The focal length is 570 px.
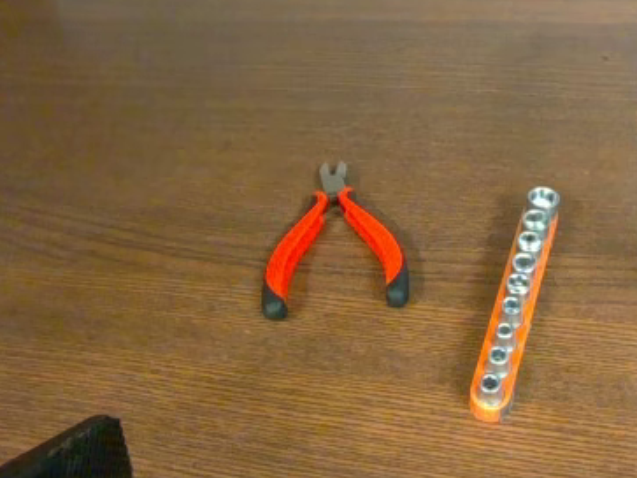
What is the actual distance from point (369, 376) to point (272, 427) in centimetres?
4.6

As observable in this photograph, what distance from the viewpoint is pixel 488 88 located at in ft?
1.247

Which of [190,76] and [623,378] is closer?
[623,378]

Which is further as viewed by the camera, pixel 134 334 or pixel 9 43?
pixel 9 43

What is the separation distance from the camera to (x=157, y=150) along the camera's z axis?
1.302 feet

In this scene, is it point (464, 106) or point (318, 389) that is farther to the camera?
point (464, 106)

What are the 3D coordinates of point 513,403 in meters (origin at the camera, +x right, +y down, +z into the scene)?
(0.081, 0.068, 0.228)

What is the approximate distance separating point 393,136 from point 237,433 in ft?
0.674

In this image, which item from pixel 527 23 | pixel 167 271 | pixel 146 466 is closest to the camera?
pixel 146 466

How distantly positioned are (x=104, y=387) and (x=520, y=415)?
0.186m

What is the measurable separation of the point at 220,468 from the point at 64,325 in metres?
0.121

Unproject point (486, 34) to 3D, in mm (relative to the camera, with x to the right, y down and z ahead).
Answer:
(131, -159, 429)

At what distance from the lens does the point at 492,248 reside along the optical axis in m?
0.286

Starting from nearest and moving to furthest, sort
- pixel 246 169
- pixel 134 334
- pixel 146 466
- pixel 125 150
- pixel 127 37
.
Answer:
1. pixel 146 466
2. pixel 134 334
3. pixel 246 169
4. pixel 125 150
5. pixel 127 37

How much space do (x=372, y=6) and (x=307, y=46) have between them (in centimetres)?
7.9

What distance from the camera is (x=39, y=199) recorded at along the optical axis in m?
0.382

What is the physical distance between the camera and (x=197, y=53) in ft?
1.578

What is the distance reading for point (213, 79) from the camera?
17.65 inches

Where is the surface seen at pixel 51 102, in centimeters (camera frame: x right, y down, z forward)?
(-19.9, -10.3, 46.4)

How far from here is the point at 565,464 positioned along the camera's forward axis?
0.678 ft

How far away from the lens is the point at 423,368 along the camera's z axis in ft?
0.813

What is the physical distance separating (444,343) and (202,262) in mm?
139

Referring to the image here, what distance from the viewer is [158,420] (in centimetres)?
25.8
